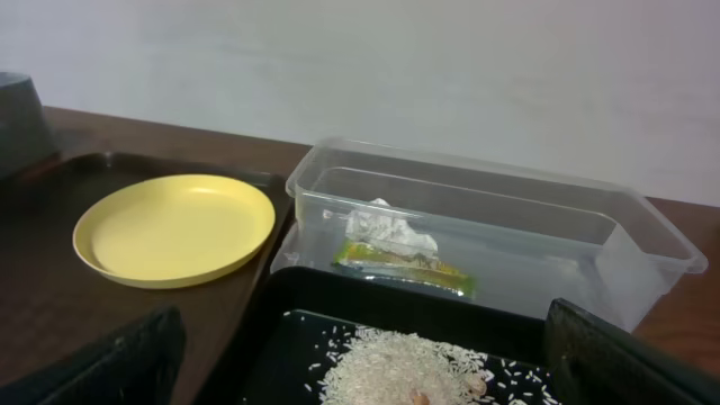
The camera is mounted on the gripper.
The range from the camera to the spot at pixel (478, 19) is 49.4 centimetres.
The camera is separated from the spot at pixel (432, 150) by 59.4 centimetres.
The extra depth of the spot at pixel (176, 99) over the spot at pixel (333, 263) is 26.3 centimetres.
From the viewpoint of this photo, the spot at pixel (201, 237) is 37.1 centimetres away.
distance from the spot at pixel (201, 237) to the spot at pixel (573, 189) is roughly 37.7 centimetres
